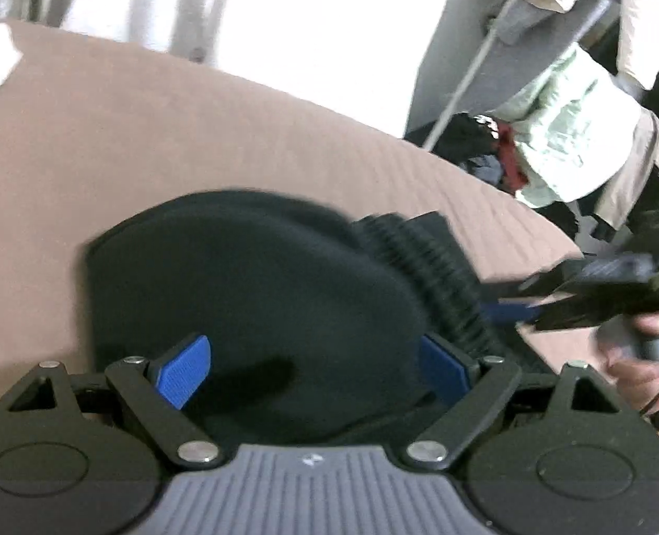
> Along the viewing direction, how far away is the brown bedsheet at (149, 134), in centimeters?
38.9 centimeters
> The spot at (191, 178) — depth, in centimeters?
37.0 centimeters
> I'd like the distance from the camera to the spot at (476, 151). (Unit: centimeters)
104.1 centimeters
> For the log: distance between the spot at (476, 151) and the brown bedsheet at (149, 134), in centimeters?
92.4 centimeters
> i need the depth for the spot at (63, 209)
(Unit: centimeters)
27.2 centimeters
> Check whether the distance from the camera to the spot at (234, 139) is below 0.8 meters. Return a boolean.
true
